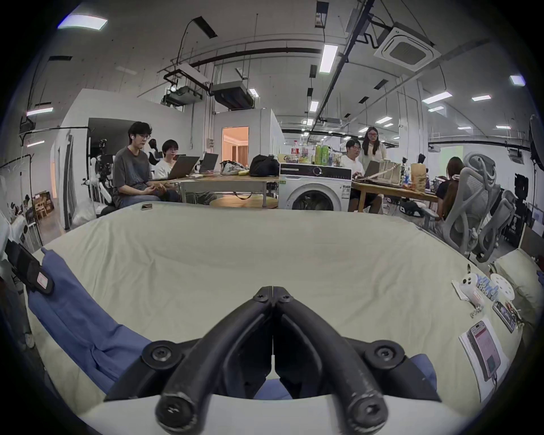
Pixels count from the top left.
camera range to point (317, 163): 1.18 metres
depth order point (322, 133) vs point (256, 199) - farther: point (322, 133)
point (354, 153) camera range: 1.73 metres
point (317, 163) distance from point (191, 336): 1.26 metres
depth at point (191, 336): 0.19 metres
